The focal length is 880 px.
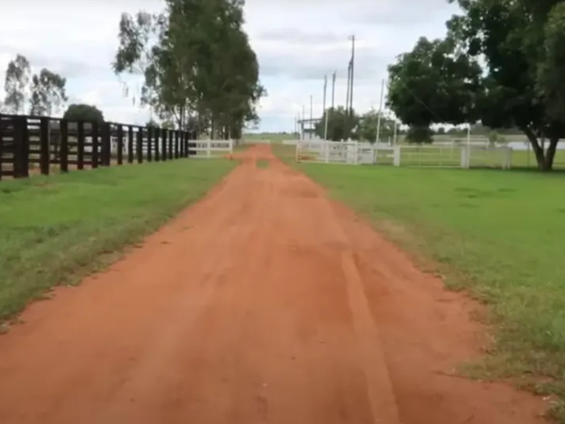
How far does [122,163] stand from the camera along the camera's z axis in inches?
1318

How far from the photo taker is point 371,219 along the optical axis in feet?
47.7

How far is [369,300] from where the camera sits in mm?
7715

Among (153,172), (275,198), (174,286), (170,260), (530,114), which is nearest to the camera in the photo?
(174,286)

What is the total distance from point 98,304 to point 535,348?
3.48 metres

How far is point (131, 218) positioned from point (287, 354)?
7.70 m

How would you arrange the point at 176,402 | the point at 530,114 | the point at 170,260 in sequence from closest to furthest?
the point at 176,402, the point at 170,260, the point at 530,114

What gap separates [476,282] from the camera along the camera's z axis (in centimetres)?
857

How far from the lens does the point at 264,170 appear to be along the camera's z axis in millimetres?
31612

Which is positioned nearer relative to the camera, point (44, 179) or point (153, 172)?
point (44, 179)

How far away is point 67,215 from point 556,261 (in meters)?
7.23

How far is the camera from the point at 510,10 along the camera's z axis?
3886 centimetres

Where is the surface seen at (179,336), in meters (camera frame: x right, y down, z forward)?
(-0.74, 0.89, 6.23)

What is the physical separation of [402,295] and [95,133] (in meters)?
22.1

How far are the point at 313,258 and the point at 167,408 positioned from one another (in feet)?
17.6

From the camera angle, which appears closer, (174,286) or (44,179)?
(174,286)

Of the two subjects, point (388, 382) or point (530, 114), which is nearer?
point (388, 382)

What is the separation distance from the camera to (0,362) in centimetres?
556

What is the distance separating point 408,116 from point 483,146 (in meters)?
6.27

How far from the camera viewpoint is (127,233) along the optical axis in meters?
11.3

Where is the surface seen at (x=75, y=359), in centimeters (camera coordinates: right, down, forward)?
(-133, 95, 562)

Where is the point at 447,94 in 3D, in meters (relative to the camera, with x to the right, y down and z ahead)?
(8.18, -5.84, 43.51)

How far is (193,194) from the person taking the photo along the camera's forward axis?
60.7 feet
